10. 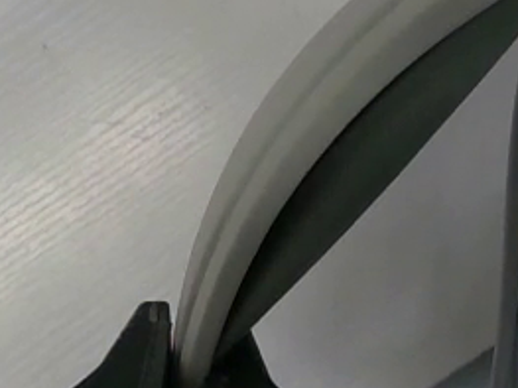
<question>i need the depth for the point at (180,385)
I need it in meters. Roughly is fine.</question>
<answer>0.11 metres</answer>
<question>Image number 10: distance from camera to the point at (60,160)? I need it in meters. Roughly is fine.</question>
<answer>0.28 metres</answer>
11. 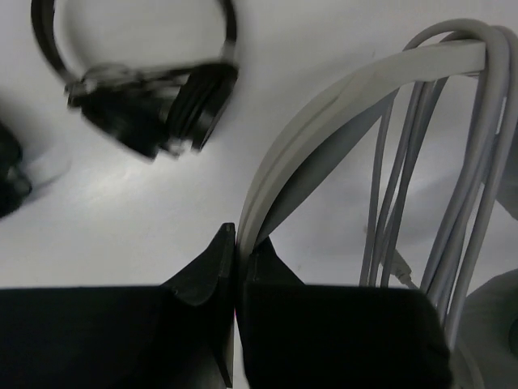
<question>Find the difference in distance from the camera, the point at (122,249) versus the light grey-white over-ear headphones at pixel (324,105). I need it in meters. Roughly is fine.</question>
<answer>0.23 metres</answer>
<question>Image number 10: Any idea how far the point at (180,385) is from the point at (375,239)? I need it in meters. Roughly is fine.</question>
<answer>0.19 metres</answer>
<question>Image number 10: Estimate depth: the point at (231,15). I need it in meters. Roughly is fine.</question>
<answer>0.28 metres</answer>
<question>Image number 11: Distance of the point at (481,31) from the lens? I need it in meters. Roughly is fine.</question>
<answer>0.10 metres</answer>
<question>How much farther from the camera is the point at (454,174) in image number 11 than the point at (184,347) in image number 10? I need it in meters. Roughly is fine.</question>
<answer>0.23 metres</answer>
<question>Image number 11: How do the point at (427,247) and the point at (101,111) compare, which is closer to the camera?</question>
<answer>the point at (101,111)</answer>
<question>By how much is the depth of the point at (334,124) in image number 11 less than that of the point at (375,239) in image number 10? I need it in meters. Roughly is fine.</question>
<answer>0.19 metres</answer>
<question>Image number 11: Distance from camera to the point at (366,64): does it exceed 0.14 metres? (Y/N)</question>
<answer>Y</answer>
